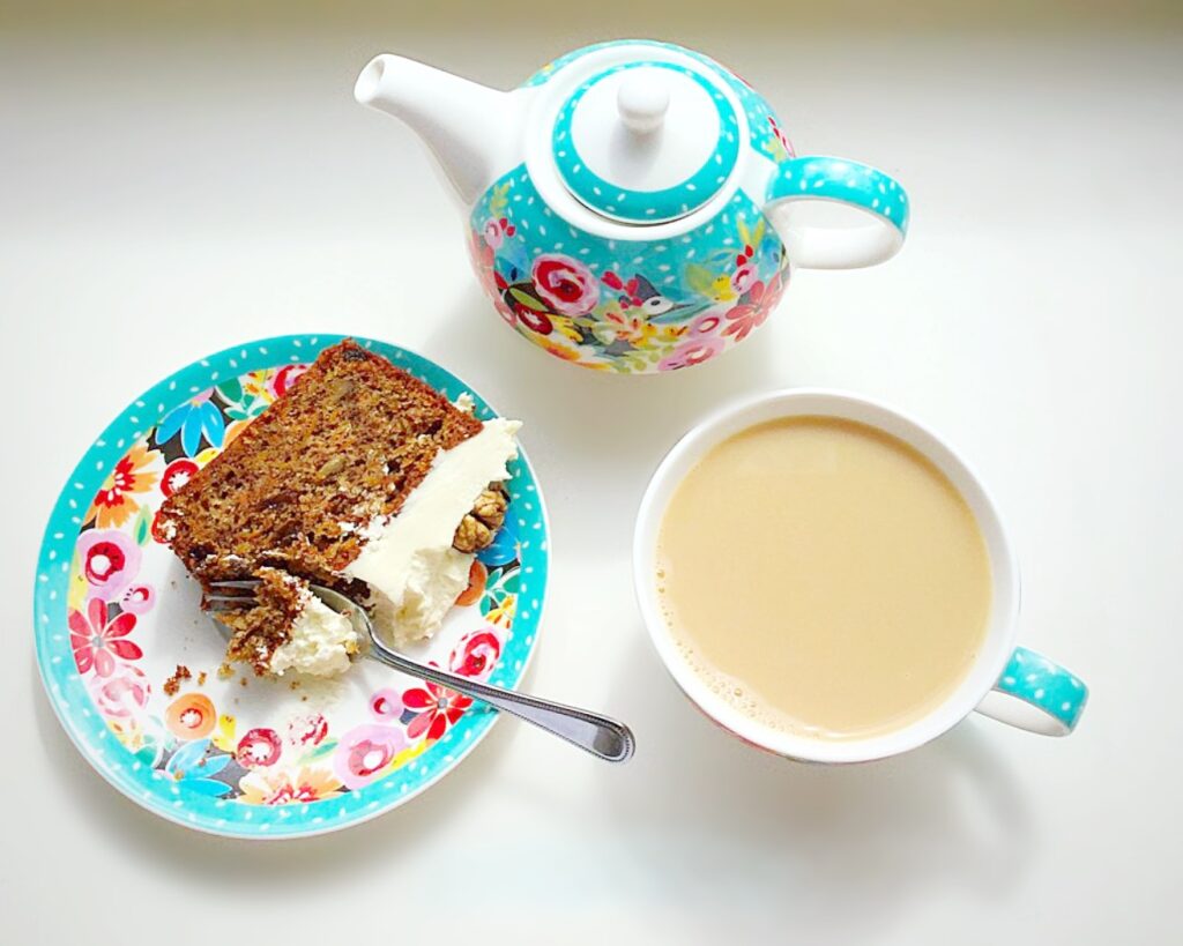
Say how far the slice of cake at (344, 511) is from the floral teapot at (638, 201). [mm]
141 millimeters
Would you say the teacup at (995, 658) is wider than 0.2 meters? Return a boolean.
false
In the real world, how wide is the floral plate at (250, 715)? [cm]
16.7 centimeters
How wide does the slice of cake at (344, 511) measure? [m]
0.089 meters
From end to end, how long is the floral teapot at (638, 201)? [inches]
6.6 inches
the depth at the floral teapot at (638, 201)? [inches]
22.3 inches
